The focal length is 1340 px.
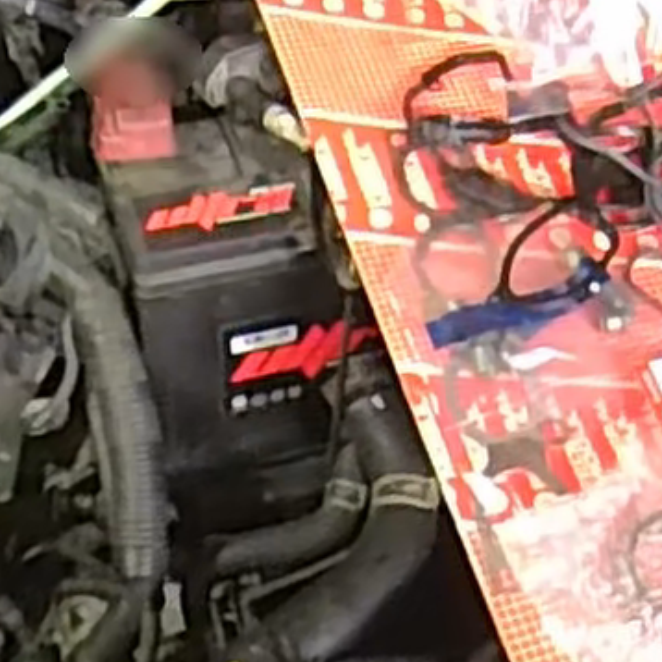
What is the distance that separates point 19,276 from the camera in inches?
31.66

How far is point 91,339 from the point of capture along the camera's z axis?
0.787m

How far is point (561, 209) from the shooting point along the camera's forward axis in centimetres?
73.6

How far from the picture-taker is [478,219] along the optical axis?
2.404 ft

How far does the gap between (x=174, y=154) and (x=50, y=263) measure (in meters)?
0.095

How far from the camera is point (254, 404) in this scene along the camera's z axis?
0.854 m

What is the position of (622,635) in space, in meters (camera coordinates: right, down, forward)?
(0.128, 0.133, 0.595)

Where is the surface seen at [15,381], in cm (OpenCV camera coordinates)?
(-22.3, 3.4, 99.0)

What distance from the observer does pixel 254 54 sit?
80.8cm

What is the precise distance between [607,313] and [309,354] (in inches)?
8.34

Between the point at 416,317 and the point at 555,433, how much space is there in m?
0.092

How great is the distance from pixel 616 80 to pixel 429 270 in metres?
0.199

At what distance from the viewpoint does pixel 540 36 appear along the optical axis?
790 millimetres

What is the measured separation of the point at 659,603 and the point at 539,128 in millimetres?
297

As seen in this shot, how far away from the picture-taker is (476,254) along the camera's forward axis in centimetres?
71.5

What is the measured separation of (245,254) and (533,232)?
0.533ft

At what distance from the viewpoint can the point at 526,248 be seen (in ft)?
2.348

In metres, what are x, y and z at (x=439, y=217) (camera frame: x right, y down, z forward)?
(0.060, -0.063, 0.734)
